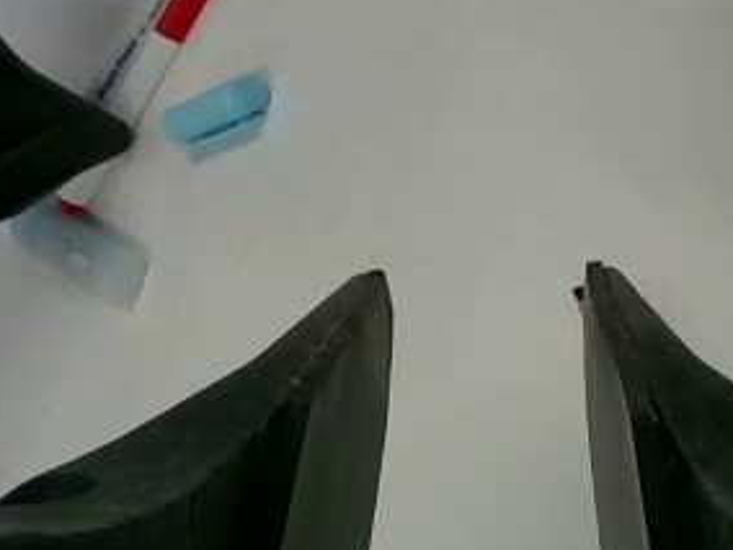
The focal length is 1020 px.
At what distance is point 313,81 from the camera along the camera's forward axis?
15.24 inches

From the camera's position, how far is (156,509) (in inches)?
2.73

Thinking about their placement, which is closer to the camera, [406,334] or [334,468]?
[334,468]

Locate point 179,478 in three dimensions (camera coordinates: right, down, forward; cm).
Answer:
(-1.4, 1.5, 8.1)

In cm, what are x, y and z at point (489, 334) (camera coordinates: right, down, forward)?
(4.0, 1.9, 32.8)

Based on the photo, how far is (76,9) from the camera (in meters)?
0.489

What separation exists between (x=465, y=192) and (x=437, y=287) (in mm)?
33

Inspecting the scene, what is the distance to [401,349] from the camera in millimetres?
351

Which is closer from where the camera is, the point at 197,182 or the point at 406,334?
the point at 406,334

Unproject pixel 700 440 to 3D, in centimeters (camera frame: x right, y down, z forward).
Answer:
(2.7, 1.4, 8.3)

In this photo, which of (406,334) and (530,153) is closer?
(530,153)

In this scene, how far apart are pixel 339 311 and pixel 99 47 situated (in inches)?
15.04

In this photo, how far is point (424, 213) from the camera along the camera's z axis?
1.144 feet

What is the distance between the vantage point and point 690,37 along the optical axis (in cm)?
28.8

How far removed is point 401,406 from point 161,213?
0.148 metres

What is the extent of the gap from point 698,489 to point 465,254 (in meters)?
0.267

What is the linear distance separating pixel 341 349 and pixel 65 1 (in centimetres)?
43.0

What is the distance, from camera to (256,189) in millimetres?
402

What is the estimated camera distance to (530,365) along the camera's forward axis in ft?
1.042

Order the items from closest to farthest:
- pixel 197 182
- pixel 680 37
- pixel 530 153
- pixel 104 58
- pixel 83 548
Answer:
pixel 83 548
pixel 680 37
pixel 530 153
pixel 197 182
pixel 104 58

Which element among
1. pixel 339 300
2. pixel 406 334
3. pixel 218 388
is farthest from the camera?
pixel 406 334

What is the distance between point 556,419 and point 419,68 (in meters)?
0.130

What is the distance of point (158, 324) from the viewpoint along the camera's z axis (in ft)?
1.419
